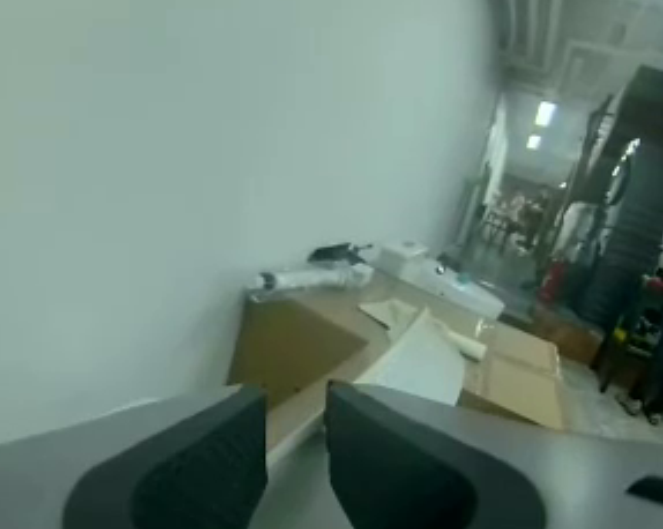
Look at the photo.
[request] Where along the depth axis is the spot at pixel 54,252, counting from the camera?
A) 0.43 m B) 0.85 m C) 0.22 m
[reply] A) 0.43 m
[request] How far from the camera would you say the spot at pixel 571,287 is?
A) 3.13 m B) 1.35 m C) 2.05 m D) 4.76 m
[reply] A) 3.13 m
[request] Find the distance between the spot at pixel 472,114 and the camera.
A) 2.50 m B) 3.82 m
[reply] A) 2.50 m
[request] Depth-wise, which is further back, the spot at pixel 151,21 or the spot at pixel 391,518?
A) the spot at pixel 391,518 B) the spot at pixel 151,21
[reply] B) the spot at pixel 151,21
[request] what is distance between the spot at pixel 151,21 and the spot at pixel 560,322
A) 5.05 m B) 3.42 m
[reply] B) 3.42 m
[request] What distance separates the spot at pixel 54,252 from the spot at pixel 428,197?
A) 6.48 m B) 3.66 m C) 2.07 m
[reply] C) 2.07 m
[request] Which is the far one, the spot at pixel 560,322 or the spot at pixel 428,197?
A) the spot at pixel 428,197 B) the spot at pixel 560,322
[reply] B) the spot at pixel 560,322
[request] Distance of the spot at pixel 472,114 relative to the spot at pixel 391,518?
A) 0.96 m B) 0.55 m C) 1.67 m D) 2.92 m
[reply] D) 2.92 m
